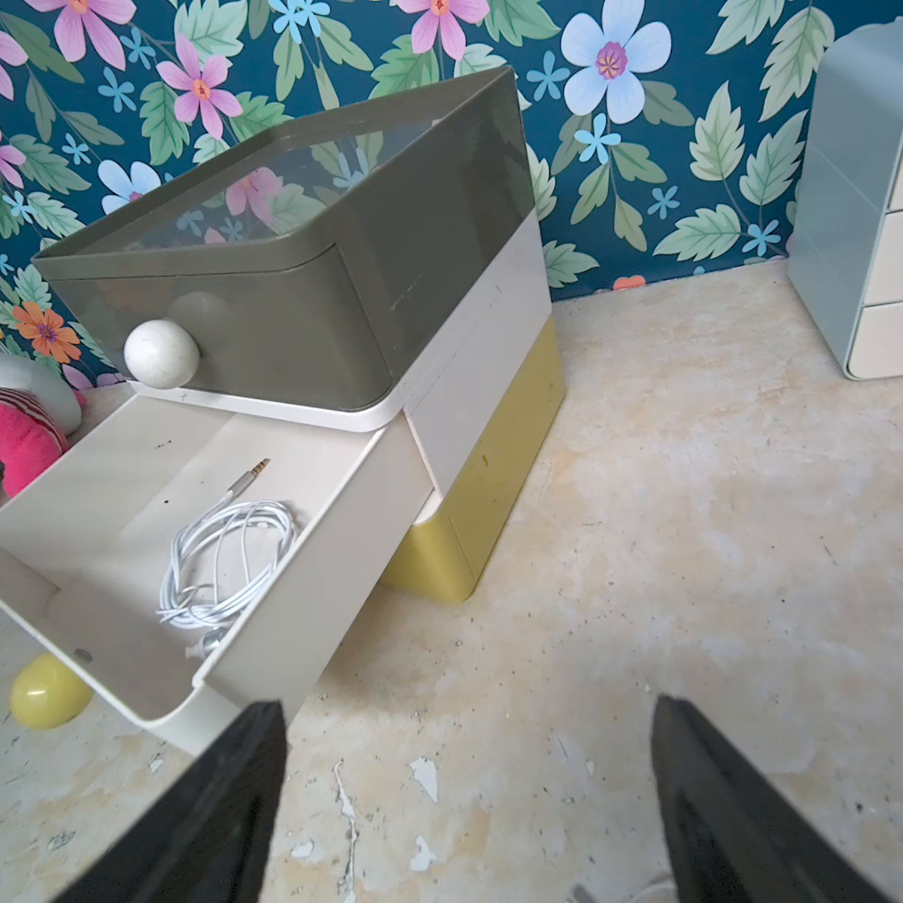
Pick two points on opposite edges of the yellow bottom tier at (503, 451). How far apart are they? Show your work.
Actual span ≈ 19.3 cm
Edges: (421, 596), (559, 353)
Span in the image = sqrt((559 - 421)^2 + (596 - 353)^2) = 279 px
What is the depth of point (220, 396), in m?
0.250
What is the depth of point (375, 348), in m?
0.204
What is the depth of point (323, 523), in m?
0.196
